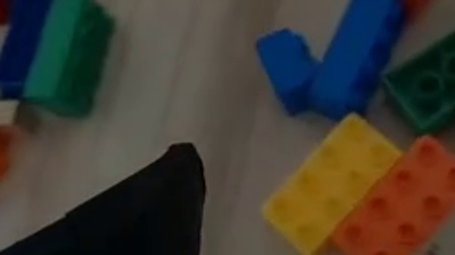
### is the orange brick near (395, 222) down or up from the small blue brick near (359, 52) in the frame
down

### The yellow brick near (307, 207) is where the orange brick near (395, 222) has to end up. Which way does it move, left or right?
left

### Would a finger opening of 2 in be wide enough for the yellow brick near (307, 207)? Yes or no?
yes

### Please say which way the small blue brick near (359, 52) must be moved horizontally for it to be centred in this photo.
left

